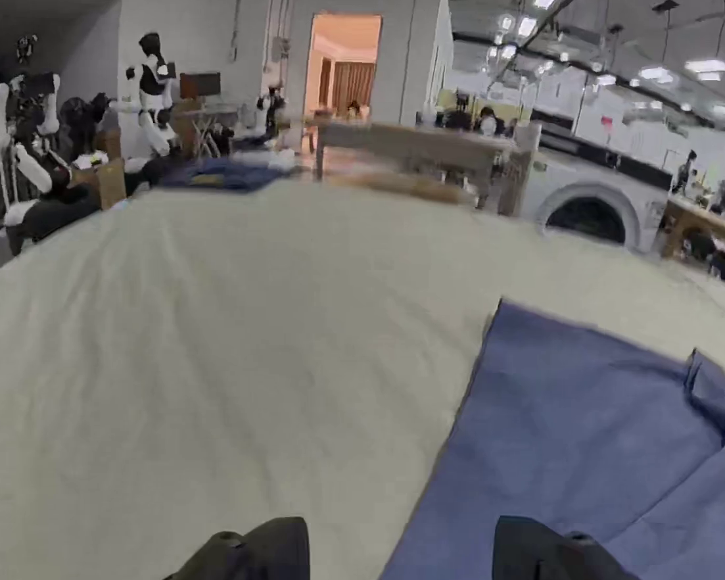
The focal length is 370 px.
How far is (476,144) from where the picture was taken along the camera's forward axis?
1314mm

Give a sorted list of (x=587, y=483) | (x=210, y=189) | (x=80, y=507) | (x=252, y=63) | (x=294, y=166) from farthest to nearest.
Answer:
1. (x=252, y=63)
2. (x=294, y=166)
3. (x=210, y=189)
4. (x=587, y=483)
5. (x=80, y=507)

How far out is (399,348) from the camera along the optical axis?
1.179 ft

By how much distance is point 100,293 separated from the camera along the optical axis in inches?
15.90

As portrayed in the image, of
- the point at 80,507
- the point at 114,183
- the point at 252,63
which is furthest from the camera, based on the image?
the point at 252,63

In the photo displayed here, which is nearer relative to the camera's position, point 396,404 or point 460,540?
point 460,540

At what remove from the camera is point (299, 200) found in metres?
0.83

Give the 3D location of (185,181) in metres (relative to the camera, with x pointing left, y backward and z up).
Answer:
(0.437, -0.854, 0.281)

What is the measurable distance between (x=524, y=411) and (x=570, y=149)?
123.7 centimetres

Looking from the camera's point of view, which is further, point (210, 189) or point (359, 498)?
point (210, 189)

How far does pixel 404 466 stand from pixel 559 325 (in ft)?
0.88

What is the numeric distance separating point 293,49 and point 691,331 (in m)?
6.71

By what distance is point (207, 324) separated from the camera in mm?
364

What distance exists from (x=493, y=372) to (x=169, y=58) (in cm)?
570.6

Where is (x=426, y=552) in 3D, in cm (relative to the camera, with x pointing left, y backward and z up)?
(-3.5, -17.9, -15.2)

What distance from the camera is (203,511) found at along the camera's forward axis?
19.2 centimetres

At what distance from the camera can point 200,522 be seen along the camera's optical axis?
185 mm

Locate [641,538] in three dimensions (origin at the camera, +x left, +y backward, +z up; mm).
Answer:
(-200, -174, -170)

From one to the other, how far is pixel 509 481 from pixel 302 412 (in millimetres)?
163

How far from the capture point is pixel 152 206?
731 mm

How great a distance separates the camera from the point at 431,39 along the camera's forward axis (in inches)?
201.76

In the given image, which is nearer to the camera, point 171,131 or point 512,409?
point 512,409

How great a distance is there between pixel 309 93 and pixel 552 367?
678.1 cm
